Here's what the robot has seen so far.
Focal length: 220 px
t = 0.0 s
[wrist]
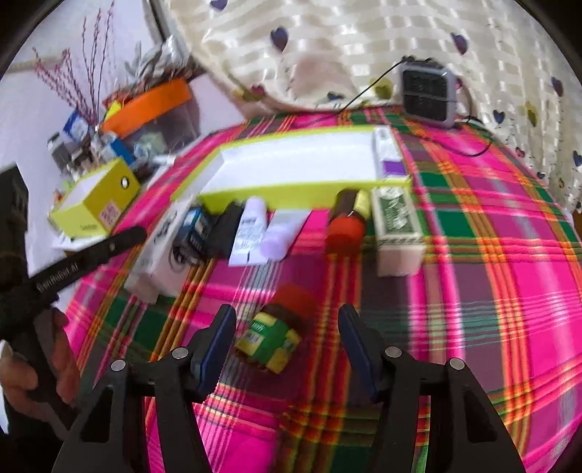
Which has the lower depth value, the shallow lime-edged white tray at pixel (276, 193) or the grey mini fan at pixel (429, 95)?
The shallow lime-edged white tray

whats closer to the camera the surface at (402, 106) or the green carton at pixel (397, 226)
The green carton at pixel (397, 226)

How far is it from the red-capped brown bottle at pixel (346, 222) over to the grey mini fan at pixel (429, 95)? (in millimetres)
361 millimeters

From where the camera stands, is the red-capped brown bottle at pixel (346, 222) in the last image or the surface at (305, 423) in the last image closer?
The surface at (305, 423) in the last image

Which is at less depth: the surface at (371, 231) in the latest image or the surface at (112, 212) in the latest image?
The surface at (371, 231) in the latest image

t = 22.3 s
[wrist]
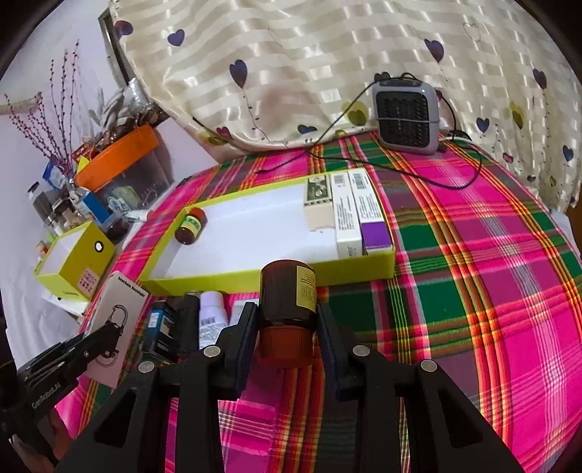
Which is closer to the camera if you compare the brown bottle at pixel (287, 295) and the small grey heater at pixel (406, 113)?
The brown bottle

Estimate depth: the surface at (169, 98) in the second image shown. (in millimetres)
396 millimeters

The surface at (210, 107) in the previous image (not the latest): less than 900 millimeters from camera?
Yes

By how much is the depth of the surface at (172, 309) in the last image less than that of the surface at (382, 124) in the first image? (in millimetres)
166 millimeters

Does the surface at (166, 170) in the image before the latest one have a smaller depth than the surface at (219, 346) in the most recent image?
No

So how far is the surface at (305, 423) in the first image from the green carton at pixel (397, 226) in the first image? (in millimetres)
141 millimeters

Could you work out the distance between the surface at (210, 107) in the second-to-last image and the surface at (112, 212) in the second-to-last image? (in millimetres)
441 millimeters

